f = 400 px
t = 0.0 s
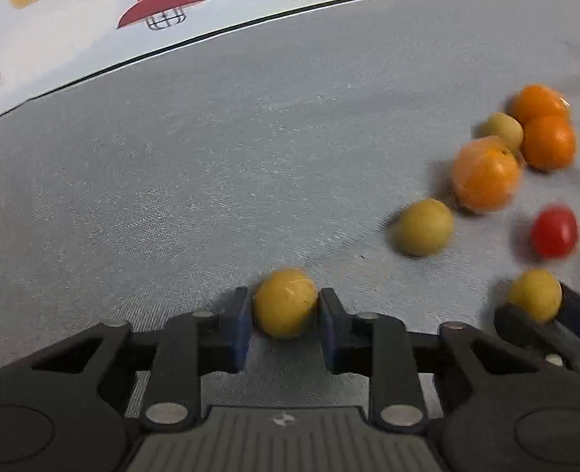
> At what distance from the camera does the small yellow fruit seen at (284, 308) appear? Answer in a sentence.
From the lens, the small yellow fruit seen at (284, 308) is about 5.8 inches away.
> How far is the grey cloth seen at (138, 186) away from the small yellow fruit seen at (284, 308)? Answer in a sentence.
The grey cloth seen at (138, 186) and the small yellow fruit seen at (284, 308) sit about 4.3 inches from each other.
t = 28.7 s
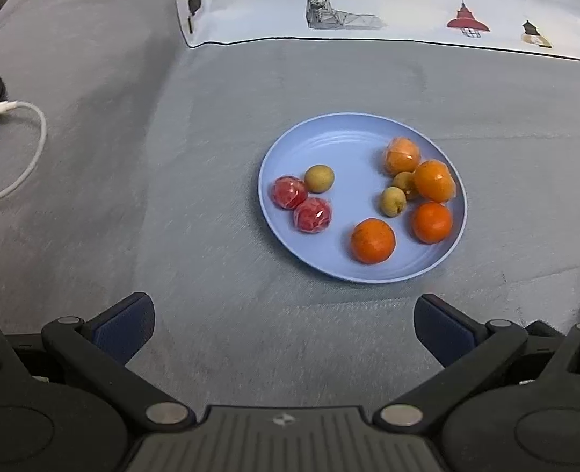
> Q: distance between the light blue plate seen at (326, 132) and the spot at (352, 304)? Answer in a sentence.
A straight line from the light blue plate seen at (326, 132) to the spot at (352, 304) would be 7.5 inches long.
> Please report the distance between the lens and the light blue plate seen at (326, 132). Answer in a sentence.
The light blue plate seen at (326, 132) has a depth from the camera of 16.6 inches.
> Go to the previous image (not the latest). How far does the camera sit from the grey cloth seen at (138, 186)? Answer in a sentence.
The grey cloth seen at (138, 186) appears at a camera distance of 8.0 inches.
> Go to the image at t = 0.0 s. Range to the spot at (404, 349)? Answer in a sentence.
The distance from the camera to the spot at (404, 349) is 3.4 inches.
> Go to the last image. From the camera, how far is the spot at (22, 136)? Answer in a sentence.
The distance from the camera to the spot at (22, 136) is 9.1 inches.
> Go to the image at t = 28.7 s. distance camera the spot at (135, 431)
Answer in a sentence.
The estimated depth of the spot at (135, 431) from the camera is 2.4 inches.
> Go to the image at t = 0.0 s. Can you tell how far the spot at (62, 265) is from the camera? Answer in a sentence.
From the look of it, the spot at (62, 265) is 7.0 inches from the camera.
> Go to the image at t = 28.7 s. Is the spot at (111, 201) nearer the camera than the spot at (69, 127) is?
Nope
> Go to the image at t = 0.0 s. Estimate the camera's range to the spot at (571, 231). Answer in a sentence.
In camera coordinates, the spot at (571, 231) has a depth of 6.8 inches.
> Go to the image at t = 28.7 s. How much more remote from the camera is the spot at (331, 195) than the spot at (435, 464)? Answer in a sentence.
Along the optical axis, the spot at (331, 195) is offset behind the spot at (435, 464) by 13.4 inches.
